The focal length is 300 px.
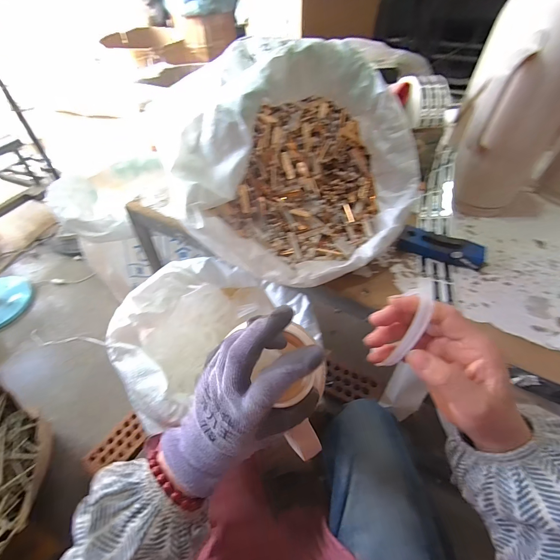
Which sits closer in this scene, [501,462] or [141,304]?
[501,462]

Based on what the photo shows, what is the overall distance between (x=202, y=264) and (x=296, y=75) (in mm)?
360

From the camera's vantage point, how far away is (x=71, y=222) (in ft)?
2.32

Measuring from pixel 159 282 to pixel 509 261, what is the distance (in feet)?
2.12

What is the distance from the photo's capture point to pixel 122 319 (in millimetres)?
507

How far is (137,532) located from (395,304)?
9.81 inches

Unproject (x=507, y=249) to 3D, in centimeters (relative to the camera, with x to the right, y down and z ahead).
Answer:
(41.9, -5.7, 57.2)

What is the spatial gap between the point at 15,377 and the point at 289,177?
1.28 metres

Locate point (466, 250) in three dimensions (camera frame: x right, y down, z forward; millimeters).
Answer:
(326, -51, 538)

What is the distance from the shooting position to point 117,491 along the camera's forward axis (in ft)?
0.70

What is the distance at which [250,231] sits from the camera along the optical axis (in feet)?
1.67

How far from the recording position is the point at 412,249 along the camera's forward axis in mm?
561

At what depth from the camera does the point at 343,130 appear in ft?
1.85

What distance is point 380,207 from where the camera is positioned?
1.735ft

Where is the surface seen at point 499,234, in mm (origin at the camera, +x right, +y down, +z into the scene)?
(428, -88, 604)

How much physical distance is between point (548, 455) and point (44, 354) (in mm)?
1522

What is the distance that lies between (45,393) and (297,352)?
131.7cm

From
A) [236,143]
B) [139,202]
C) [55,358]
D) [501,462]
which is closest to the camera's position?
[501,462]

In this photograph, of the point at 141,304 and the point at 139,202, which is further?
the point at 139,202

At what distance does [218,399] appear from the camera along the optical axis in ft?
0.70

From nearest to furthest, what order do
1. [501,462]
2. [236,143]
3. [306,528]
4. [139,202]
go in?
1. [501,462]
2. [236,143]
3. [306,528]
4. [139,202]

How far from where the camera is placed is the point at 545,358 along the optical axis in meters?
0.42

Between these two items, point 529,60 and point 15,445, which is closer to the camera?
point 529,60
